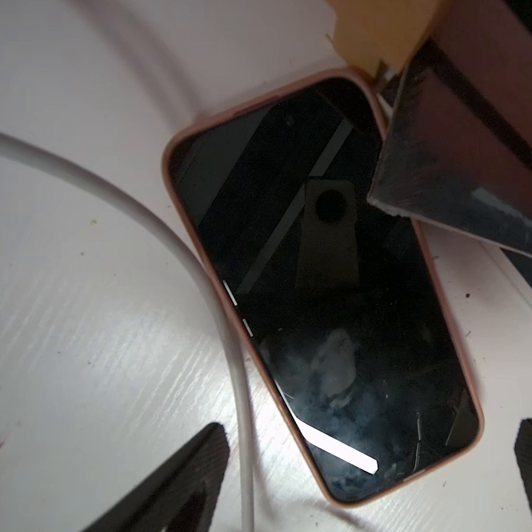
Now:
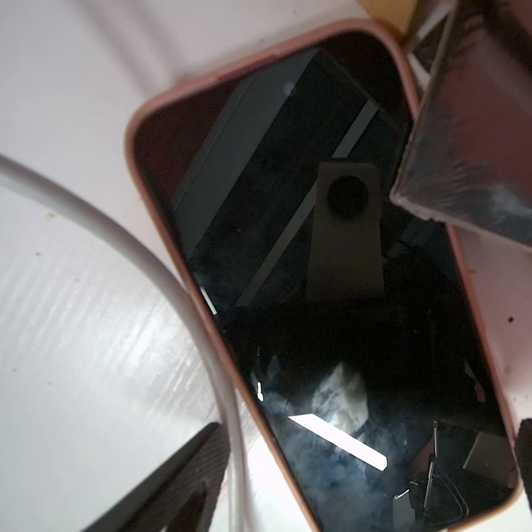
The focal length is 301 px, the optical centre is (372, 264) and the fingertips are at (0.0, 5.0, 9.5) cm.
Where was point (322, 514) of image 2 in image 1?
[321, 460]
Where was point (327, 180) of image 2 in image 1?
[314, 194]
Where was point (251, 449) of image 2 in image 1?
[260, 413]
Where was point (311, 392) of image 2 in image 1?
[310, 357]
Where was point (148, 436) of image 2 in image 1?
[173, 405]
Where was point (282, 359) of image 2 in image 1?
[285, 332]
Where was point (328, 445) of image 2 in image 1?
[325, 400]
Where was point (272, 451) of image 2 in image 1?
[279, 408]
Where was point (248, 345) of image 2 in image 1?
[256, 320]
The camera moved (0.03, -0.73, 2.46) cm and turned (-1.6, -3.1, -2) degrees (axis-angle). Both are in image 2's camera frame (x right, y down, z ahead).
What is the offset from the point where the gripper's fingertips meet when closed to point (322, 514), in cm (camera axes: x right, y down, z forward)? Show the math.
Match in image 1: (321, 460)
Lens distortion: small
Corrected for the turn = (321, 460) rotated by (1.6, 3.1, 2) degrees = (332, 445)
Parallax in y = 445 − 514 = -69 px
Pixels from centre = 445 − 264 = 181 px
Depth = (focal length × move down − pixels from centre × move ahead) ÷ parallax = (301 × (-0.73) − 181 × 2.46) ÷ (-69) = (-219.73 − 445.26) ÷ (-69) = -664.99 ÷ (-69) = 9.6 cm
Right of the camera ≈ -1.6 cm
Down from the camera ≈ 7.5 cm
From the fingertips = (right, down, depth) − fingertips = (-1.6, 7.5, 9.6) − (0.0, 5.0, 9.5) = (-1.6, 2.5, 0.1) cm
Between the fingers? no
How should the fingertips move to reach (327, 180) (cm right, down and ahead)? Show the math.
Match in image 1: (314, 194)
Lens distortion: small
Corrected for the turn = (314, 194) rotated by (1.6, 3.1, 2) degrees = (333, 184)
Parallax in x = 333 − 327 = 6 px, too small to triangulate
Depth by eye ≈ 8.6 cm
Right of the camera ≈ -1.3 cm
Down from the camera ≈ -2.2 cm
From the fingertips = (right, down, depth) − fingertips = (-1.3, -2.2, 8.6) − (0.0, 5.0, 9.5) = (-1.3, -7.2, -0.9) cm
Between the fingers? no
